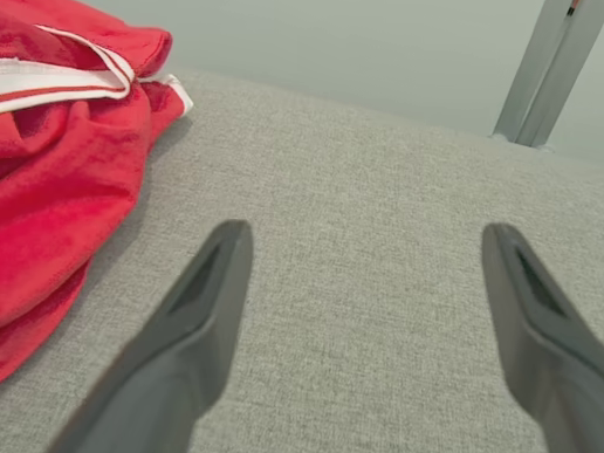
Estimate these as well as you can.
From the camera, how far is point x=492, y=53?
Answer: 0.693 m.
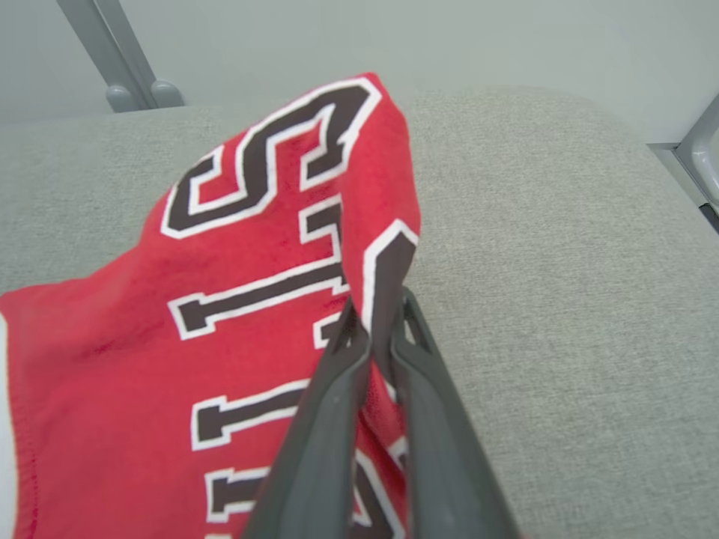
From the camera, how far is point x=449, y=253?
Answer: 0.206 m.
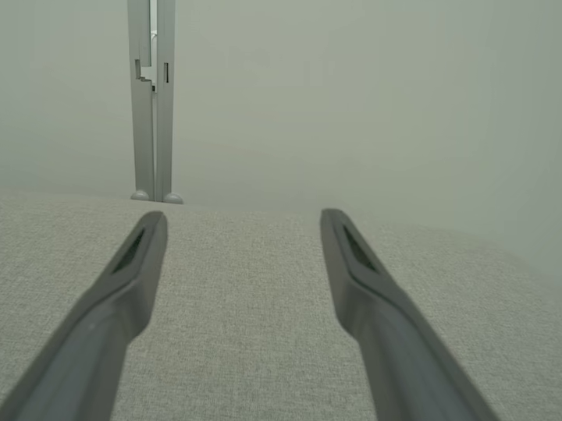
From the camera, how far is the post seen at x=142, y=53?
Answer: 0.655 m.
